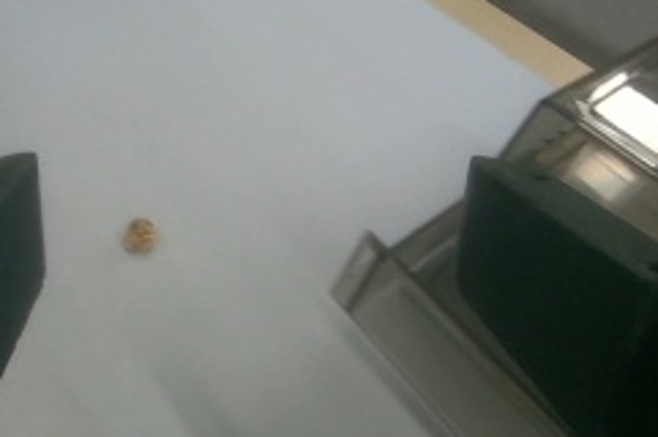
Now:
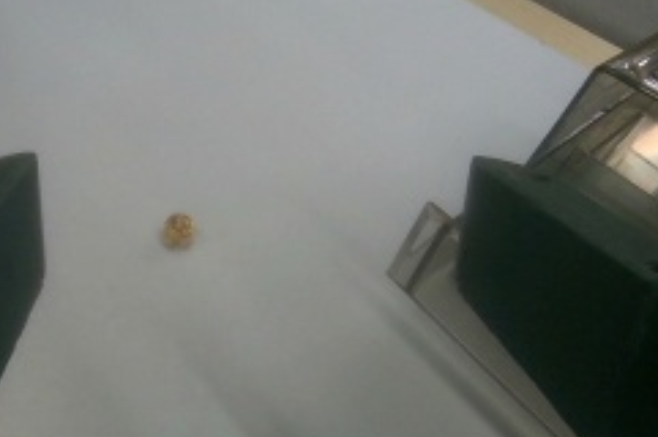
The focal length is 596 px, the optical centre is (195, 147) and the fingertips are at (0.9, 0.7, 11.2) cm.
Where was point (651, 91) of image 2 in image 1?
[589, 127]
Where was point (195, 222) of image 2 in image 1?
[156, 228]
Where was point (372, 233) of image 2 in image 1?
[329, 246]
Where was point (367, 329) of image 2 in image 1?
[319, 339]
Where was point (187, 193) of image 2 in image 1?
[149, 198]
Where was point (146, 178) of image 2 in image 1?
[110, 181]
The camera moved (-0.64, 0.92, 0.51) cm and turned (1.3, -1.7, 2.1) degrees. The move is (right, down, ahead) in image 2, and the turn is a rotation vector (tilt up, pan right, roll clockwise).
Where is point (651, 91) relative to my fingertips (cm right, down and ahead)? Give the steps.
In image 1: (589, 127)
Lens distortion: small
With the camera's turn undone = (589, 127) rotated by (-1.3, 1.7, -2.1) degrees = (614, 125)
Disparity in x = 614 - 651 = -37 px
Pixels from centre = 614 - 195 = 419 px
Depth = (focal length · move right - pixels from centre · move ahead) / disparity = (596 · (-0.64) - 419 · 0.51) / (-37) = (-381.44 - 213.69) / (-37) = -595.13 / (-37) = 16.1 cm
Right of the camera ≈ 12.5 cm
Down from the camera ≈ -1.5 cm
Offset = (right, down, depth) - fingertips = (12.5, -1.5, 16.1) - (0.9, 0.7, 11.2) = (11.6, -2.2, 4.9) cm
Between the fingers? no
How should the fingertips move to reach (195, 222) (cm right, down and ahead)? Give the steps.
In image 1: (156, 228)
Lens distortion: small
With the camera's turn undone = (156, 228) rotated by (-1.3, 1.7, -2.1) degrees = (177, 243)
Disparity in y = 243 - 222 = 21 px
Pixels from centre = 243 - 147 = 96 px
Depth = (focal length · move down - pixels from centre · move ahead) / disparity = (596 · 0.92 - 96 · 0.51) / 21 = (548.32 - 48.96) / 21 = 499.36 / 21 = 23.8 cm
Right of the camera = (x - centre x) · depth / focal length = (195 - 195) · 23.8 / 596 = 0.0 cm
Down from the camera = (y - centre y) · depth / focal length = (222 - 147) · 23.8 / 596 = 3.0 cm
Offset = (right, down, depth) - fingertips = (0.0, 3.0, 23.8) - (0.9, 0.7, 11.2) = (-0.9, 2.3, 12.6) cm
Between the fingers? no
